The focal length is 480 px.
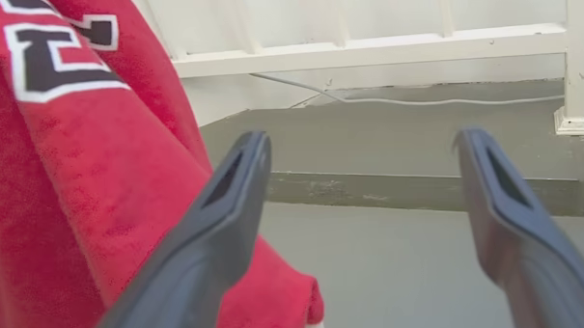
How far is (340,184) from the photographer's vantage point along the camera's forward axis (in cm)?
85.4

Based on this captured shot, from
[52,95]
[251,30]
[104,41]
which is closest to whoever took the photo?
[52,95]

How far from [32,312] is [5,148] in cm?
4.5

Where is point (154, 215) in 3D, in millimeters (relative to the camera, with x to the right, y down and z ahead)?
(-34, 13, 126)

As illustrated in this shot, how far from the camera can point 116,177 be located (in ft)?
0.401

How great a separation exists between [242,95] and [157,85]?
1.008 metres

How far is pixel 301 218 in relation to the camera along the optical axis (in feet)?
2.931

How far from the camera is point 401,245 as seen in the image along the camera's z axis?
764mm

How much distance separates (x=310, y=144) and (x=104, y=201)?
84.3 cm

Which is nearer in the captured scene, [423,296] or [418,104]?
[423,296]

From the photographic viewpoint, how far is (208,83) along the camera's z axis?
111.9 centimetres

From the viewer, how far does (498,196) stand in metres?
0.085

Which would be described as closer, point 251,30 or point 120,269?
point 120,269

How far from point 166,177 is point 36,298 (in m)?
0.047

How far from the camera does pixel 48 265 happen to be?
0.136m

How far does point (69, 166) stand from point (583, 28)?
2.455 ft

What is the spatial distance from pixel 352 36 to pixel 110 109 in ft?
3.333

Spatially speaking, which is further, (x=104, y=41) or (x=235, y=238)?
(x=104, y=41)

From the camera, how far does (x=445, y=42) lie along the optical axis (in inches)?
29.31

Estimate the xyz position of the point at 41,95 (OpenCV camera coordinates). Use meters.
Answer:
(-0.059, -0.017, 0.118)

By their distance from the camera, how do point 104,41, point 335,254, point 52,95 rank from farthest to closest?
point 335,254 → point 104,41 → point 52,95

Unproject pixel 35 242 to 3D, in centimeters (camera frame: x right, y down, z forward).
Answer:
(-6.6, 2.0, 13.3)

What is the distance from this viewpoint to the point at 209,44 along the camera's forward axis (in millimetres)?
1070
